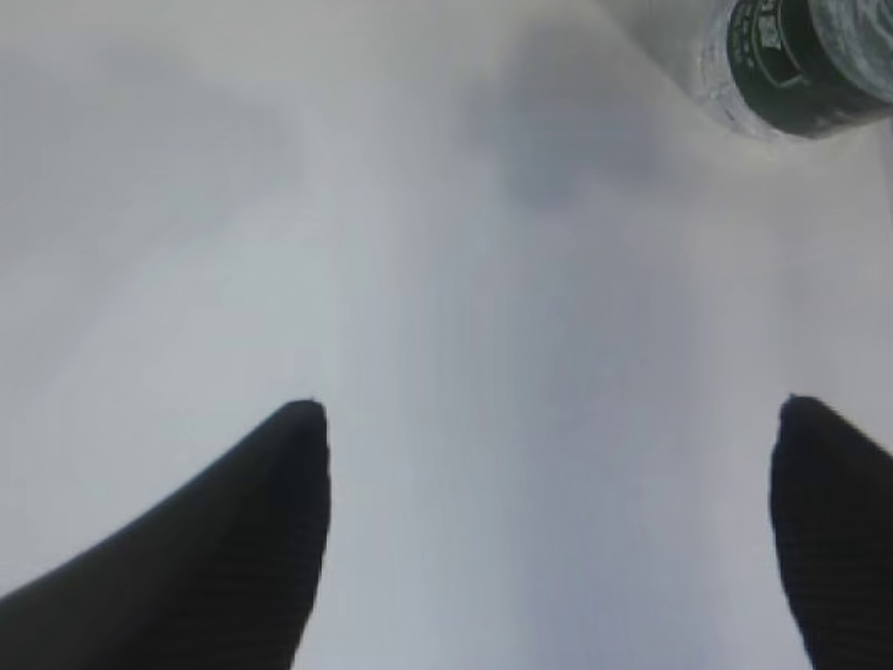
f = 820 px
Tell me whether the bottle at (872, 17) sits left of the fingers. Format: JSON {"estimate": false}
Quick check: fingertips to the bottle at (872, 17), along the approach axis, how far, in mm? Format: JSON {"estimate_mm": 99}
